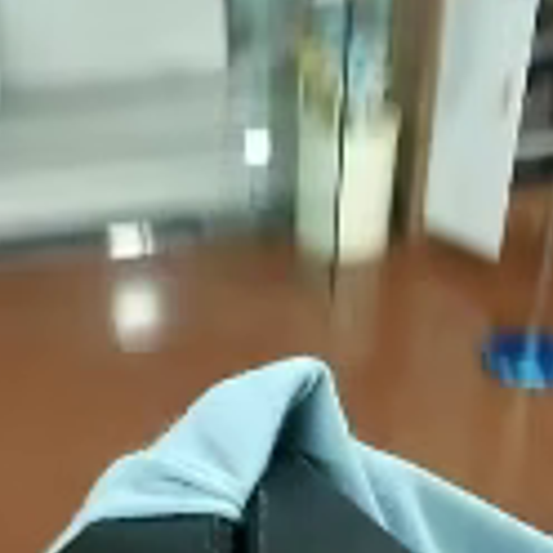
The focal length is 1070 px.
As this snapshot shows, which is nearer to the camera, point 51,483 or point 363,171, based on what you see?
point 51,483

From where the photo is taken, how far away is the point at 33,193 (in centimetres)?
155.0

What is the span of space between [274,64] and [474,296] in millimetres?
431

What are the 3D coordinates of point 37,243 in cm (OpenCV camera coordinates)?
(-35.2, -4.9, 157.8)

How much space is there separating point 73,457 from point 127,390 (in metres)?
0.134

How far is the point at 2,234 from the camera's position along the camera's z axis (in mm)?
1557

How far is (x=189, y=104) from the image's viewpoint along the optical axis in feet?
5.055

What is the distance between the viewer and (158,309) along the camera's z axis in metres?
1.418

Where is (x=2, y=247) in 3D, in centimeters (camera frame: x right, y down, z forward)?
(-40.2, -4.3, 156.3)

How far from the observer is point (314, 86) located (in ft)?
4.975

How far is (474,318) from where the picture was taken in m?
1.415

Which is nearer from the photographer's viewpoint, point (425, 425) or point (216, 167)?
point (425, 425)

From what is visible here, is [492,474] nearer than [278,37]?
Yes

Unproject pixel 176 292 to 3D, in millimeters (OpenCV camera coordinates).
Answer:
(-137, 21, 1460)

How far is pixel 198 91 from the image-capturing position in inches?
60.38

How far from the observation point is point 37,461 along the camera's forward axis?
1.127 metres

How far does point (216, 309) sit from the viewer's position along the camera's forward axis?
55.94 inches

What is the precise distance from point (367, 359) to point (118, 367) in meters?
0.305

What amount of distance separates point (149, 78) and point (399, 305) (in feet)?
1.550

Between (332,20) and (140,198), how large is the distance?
0.379m

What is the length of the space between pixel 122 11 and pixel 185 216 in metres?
0.322
